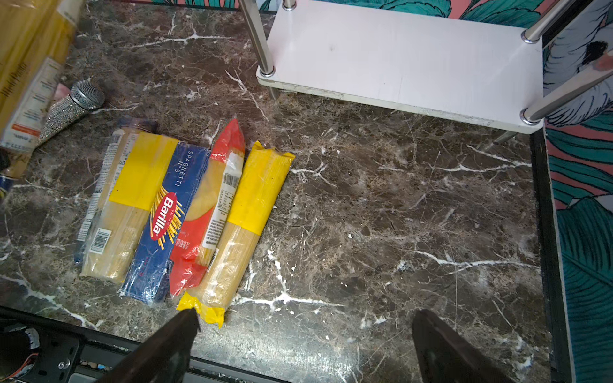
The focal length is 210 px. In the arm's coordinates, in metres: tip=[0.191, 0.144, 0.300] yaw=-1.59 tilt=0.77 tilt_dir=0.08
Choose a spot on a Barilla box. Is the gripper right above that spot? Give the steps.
Barilla box: pixel (145, 285)
Where the gripper would land: (317, 283)
Gap right in the image ≈ -0.281 m
Gap up in the image ≈ 0.000 m
Image right, in the arm's axes = (cos(yaw), sin(yaw)) = (cos(-1.59), sin(-1.59)) = (-0.019, -1.000)
Image up, in the arm's axes = (-sin(yaw), cos(yaw)) = (1.000, -0.019)
Move = gap right × image right + gap up × image up = -0.281 × (-0.019, -1.000) + 0.000 × (1.000, -0.019) = (0.005, 0.281) m
New position = tip + move = (0.191, 0.144) + (0.005, 0.281) = (0.196, 0.425) m
Length of the move = √(0.005² + 0.281²) = 0.281 m
Lined up (within 0.02 m)? 0.281 ≥ 0.02, so no
